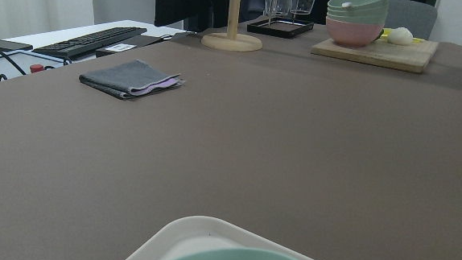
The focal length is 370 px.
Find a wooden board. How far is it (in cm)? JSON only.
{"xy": [410, 58], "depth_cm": 80.7}
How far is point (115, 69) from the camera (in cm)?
63.5
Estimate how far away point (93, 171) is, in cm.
36.8
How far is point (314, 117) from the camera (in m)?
0.525
